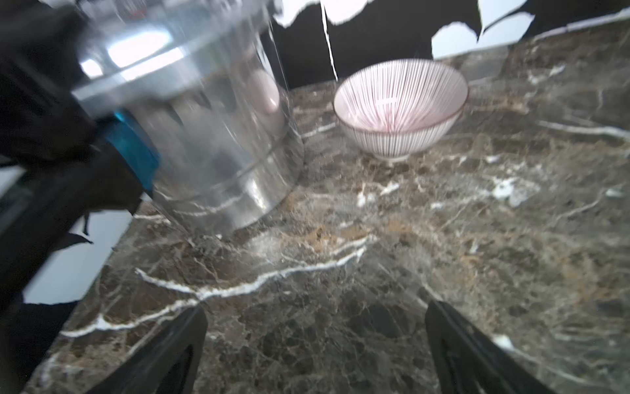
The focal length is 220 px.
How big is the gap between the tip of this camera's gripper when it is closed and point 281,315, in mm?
83

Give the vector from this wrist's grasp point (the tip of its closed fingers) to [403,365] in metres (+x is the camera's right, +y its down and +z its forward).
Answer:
(0.056, 0.047, 0.038)

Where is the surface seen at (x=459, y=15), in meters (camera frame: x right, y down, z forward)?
(0.222, -0.245, 0.327)

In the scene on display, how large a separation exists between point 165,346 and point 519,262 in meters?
0.206

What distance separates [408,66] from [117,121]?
249 mm

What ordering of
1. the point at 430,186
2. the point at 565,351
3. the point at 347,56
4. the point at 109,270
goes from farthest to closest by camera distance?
the point at 347,56 > the point at 109,270 > the point at 430,186 > the point at 565,351

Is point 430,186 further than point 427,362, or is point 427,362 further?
point 430,186

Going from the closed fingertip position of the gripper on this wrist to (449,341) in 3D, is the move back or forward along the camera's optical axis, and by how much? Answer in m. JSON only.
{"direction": "back", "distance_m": 0.017}

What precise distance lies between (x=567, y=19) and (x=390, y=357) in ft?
1.632

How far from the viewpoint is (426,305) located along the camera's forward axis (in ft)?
0.487

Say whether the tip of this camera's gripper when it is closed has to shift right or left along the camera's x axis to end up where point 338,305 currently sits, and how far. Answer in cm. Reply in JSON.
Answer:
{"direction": "right", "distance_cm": 2.0}

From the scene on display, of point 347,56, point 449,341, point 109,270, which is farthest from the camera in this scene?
point 347,56

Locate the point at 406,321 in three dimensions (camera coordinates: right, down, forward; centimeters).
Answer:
(6.3, 8.0, 14.6)

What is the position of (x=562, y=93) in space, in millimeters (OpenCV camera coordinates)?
(270, -99, 236)

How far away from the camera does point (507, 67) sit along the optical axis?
0.285 metres

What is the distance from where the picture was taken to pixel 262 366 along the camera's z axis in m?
0.149

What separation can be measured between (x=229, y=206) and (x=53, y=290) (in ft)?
0.791

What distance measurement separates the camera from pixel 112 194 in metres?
0.118

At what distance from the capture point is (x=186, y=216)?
0.661ft

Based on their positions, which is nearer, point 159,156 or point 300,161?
point 159,156

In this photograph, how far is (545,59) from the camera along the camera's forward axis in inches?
10.88

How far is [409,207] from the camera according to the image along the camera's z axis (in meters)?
0.196

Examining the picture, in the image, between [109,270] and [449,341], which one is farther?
[109,270]

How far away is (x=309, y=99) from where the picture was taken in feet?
1.173

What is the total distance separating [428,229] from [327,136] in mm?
162

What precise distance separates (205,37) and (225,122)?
52 millimetres

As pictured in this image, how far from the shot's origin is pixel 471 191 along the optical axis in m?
0.191
